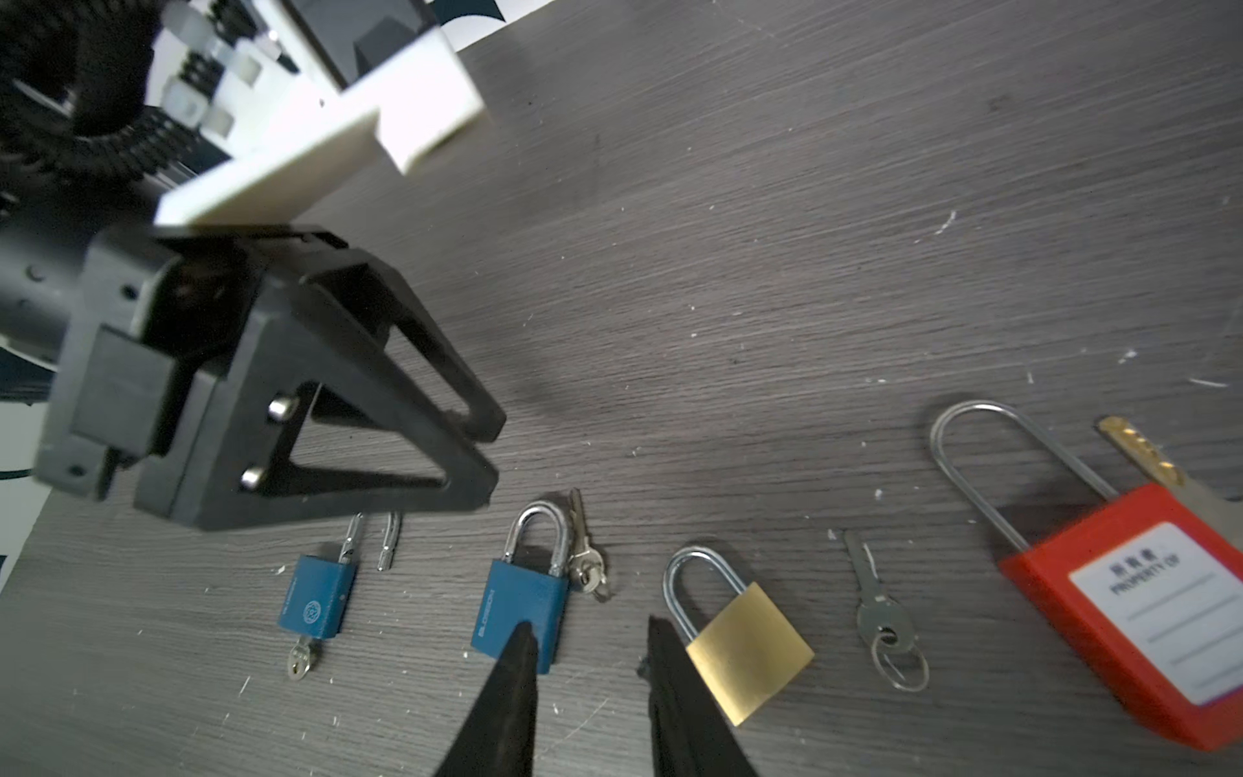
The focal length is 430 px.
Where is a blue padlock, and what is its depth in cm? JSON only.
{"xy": [524, 594], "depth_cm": 18.4}
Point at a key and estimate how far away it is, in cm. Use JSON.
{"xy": [589, 575], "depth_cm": 18.9}
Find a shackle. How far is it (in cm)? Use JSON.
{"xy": [968, 406], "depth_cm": 14.6}
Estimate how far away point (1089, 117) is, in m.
0.175
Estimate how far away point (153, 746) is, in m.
0.262
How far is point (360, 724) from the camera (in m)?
0.210
